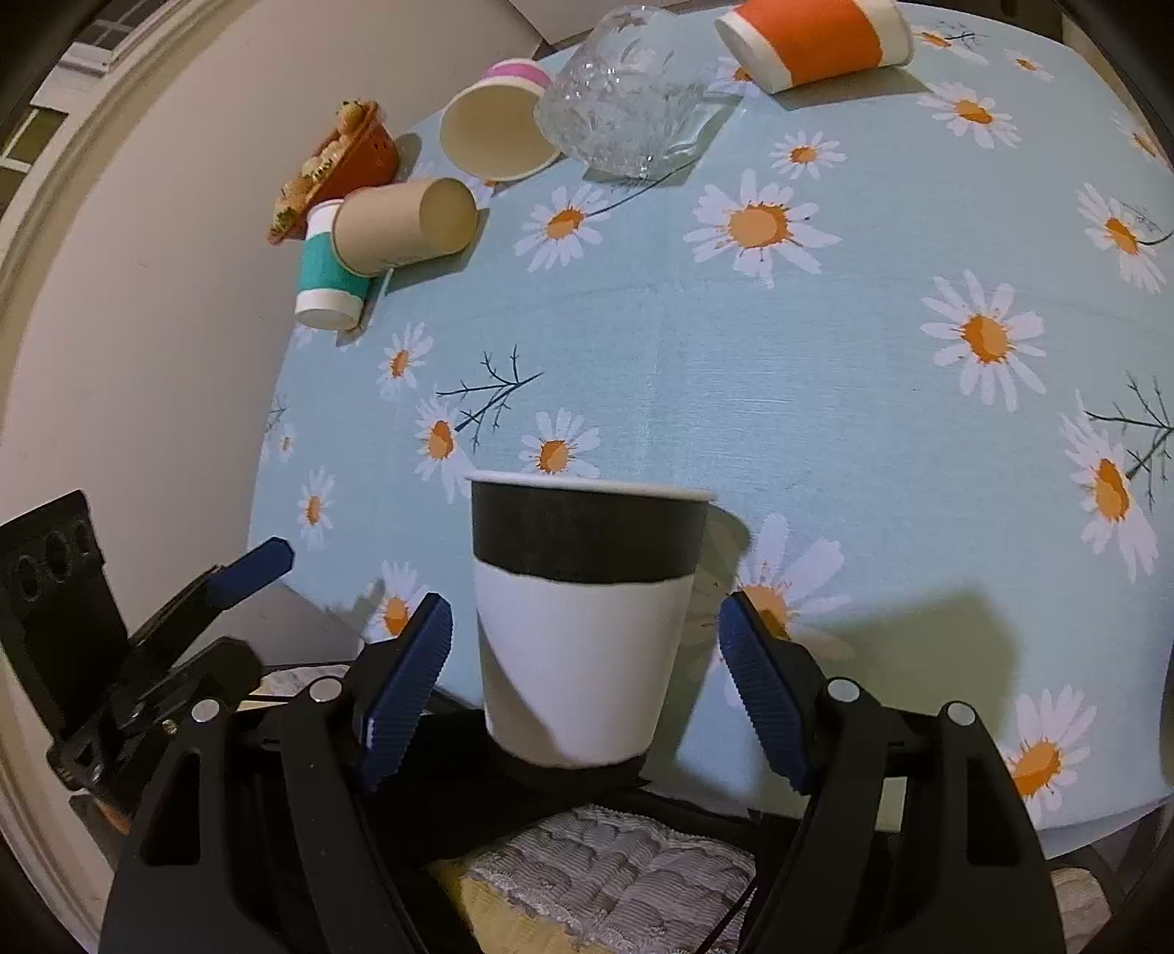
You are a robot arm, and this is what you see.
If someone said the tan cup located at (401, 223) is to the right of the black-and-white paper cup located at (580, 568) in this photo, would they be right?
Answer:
no
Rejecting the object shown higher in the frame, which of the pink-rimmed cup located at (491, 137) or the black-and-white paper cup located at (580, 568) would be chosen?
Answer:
the black-and-white paper cup
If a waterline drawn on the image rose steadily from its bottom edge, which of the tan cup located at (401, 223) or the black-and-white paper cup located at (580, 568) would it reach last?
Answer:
the tan cup
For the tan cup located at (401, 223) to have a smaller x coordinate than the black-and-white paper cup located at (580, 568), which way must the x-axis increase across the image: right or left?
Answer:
right
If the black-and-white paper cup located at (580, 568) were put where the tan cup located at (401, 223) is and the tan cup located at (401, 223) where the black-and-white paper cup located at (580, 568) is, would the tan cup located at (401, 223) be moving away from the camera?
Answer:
no
